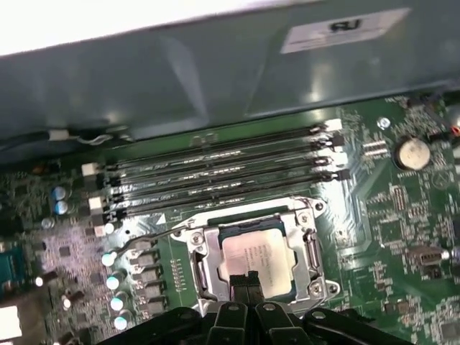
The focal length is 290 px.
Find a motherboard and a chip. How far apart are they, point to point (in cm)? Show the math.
Motherboard: pixel (334, 200), depth ≈ 18.8 cm
Chip: pixel (262, 251), depth ≈ 17.9 cm
Difference in the image plane ≈ 5.8 cm
Depth difference = 18.8 - 17.9 = 0.9 cm
Distance = √(difference in the image plane² + depth difference²) = √(5.8² + 0.9²) = 5.9 cm
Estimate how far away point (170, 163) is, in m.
0.183
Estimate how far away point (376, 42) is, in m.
0.087
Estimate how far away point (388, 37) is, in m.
0.085
